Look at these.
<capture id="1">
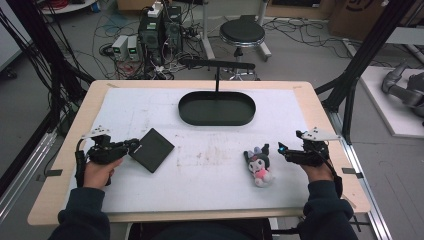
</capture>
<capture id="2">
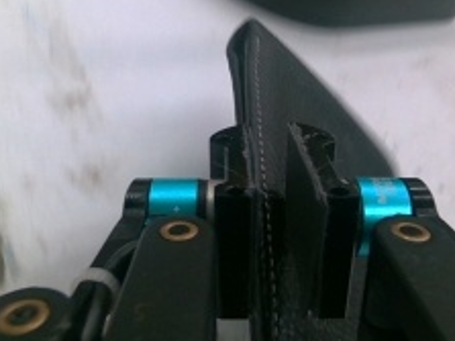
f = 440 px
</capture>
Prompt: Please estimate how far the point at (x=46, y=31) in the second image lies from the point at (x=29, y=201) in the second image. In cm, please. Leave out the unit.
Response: 9.1

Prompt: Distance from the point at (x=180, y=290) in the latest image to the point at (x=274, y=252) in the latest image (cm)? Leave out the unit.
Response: 3.9

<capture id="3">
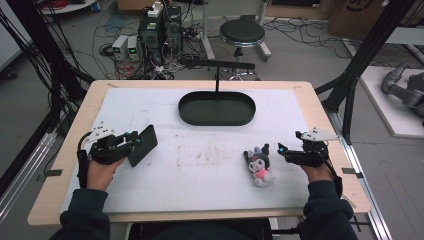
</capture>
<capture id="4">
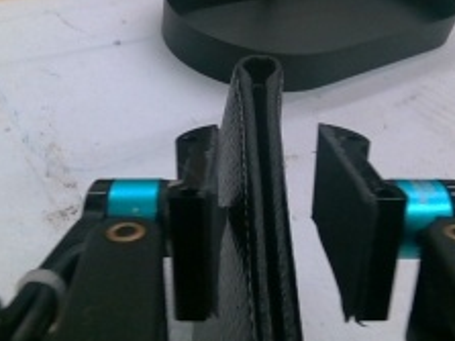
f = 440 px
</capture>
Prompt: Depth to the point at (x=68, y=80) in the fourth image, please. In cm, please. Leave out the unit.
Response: 27.9

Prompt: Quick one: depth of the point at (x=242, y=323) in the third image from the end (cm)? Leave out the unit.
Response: 13.5

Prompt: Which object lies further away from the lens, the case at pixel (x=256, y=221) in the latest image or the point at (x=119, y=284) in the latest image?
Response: case at pixel (x=256, y=221) in the latest image

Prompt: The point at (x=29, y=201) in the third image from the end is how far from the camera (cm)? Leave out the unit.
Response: 14.5

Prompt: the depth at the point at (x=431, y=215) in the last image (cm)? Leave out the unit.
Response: 8.2

